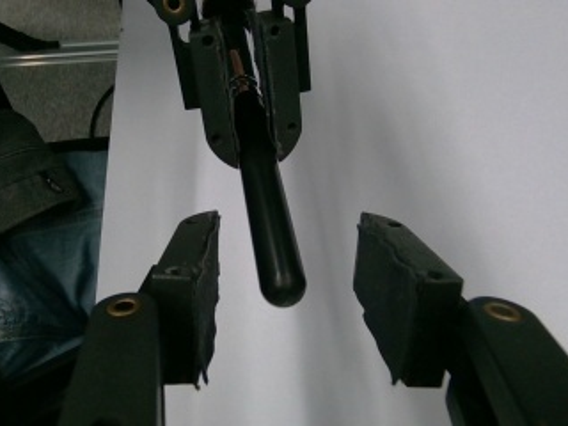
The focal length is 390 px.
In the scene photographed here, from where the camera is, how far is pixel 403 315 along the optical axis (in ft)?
0.24

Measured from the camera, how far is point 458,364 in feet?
0.23

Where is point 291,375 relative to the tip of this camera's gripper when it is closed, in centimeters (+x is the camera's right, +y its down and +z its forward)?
(0.5, 7.1, 7.2)

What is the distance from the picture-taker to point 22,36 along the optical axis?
3.641ft

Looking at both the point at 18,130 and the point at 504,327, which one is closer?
the point at 504,327

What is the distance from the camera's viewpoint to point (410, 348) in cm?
7.4

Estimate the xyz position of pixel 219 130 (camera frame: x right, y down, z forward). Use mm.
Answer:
(-20, -25, 116)

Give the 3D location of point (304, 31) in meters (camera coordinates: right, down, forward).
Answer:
(0.006, -0.053, 0.112)

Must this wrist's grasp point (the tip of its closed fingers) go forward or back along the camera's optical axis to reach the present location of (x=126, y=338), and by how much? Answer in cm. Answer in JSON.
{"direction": "back", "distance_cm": 5.6}

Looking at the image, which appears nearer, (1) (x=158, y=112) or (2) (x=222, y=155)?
(2) (x=222, y=155)

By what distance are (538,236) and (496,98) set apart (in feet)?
0.32

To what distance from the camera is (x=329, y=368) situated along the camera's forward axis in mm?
187

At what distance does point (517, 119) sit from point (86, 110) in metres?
1.09

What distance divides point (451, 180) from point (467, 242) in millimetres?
39

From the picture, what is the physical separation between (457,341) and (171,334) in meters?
0.05

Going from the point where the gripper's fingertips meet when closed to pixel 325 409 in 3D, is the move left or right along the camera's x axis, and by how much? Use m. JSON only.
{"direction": "right", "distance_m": 0.020}

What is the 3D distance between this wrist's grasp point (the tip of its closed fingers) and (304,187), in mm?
119

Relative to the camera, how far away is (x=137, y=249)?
0.21 meters

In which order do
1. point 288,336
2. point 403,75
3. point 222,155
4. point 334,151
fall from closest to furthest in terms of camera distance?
point 222,155, point 288,336, point 334,151, point 403,75

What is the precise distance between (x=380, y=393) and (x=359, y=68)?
20.5cm

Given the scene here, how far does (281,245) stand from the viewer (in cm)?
10.0

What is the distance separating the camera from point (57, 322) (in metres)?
0.29

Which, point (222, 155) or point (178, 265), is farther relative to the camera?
point (222, 155)

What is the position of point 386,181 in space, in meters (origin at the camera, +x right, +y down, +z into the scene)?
(0.059, -0.018, 0.234)

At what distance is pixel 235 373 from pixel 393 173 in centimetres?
14.4

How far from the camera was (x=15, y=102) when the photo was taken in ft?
3.45

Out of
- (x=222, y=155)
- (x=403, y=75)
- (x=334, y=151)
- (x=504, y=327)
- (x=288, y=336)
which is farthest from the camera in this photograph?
(x=403, y=75)
